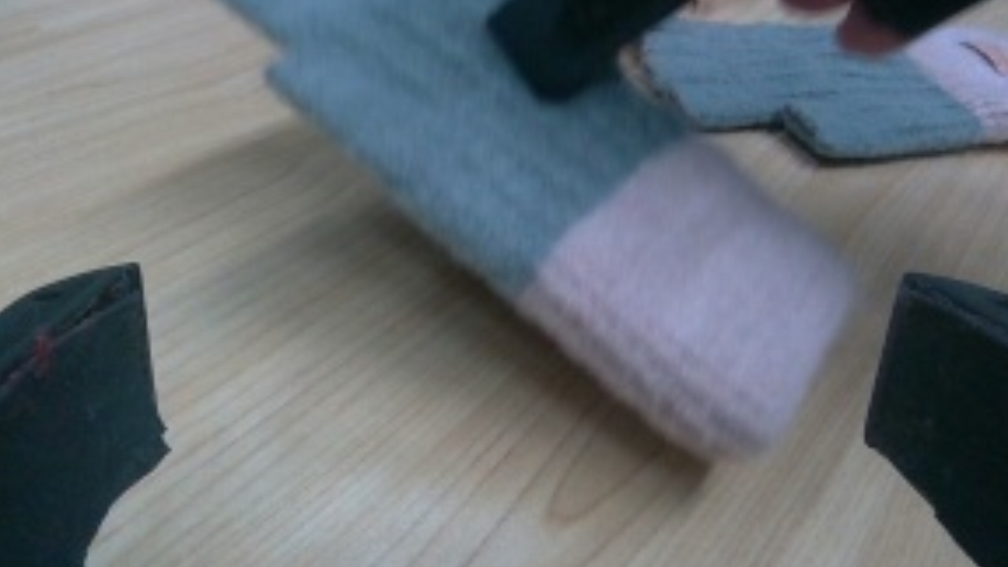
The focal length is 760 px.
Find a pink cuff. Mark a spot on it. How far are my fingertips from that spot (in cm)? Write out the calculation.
Where the fingertips would meet: pixel (505, 324), depth ≈ 11.4 cm
Pink cuff: pixel (691, 295), depth ≈ 15.3 cm
Ahead = object depth - fingertip depth = 15.3 - 11.4 = 3.9 cm
Right of the fingertips ≈ 4.1 cm
Down from the fingertips ≈ -0.3 cm
Total distance = sqrt(ahead^2 + right^2 + down^2) = sqrt(3.9^2 + 4.1^2 + (-0.3)^2) = 5.7 cm
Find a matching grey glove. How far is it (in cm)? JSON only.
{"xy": [834, 99], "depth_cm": 26.9}
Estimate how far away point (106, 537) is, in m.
0.136
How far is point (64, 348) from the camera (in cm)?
7.3
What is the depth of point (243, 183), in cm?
22.5
